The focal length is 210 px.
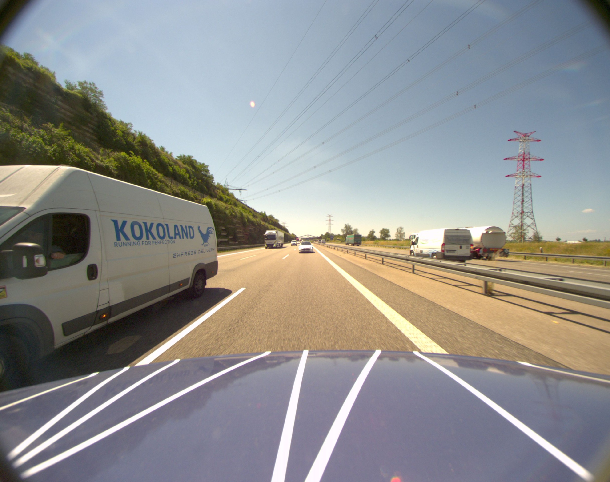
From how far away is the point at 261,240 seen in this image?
7424cm

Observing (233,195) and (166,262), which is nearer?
(166,262)

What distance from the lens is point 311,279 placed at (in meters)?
9.07

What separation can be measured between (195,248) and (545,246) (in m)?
35.7

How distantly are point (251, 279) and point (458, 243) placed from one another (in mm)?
12105

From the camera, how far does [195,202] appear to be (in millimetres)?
33215

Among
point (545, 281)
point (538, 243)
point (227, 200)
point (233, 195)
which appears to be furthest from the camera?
point (233, 195)

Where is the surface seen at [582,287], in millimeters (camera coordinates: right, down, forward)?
(10158, 1613, 7869)

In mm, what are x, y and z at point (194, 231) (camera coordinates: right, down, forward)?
(-3086, -333, 5894)

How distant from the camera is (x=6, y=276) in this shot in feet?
7.30

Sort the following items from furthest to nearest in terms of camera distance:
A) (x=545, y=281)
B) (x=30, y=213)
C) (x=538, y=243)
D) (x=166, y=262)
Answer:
(x=538, y=243) → (x=545, y=281) → (x=166, y=262) → (x=30, y=213)

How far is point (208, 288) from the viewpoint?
7.58 meters

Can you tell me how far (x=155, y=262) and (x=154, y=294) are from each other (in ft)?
2.07

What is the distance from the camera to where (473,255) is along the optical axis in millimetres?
11590

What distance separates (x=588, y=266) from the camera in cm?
1676

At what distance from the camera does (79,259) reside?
305cm

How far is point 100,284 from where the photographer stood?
10.3 feet

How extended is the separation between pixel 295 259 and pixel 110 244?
49.8ft

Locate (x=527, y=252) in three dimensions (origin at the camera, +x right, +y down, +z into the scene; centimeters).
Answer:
(1848, 78, 1791)

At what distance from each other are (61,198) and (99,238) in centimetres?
66

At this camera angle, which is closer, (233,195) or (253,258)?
(253,258)

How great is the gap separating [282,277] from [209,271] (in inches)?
151

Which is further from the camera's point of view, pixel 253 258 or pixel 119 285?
pixel 253 258
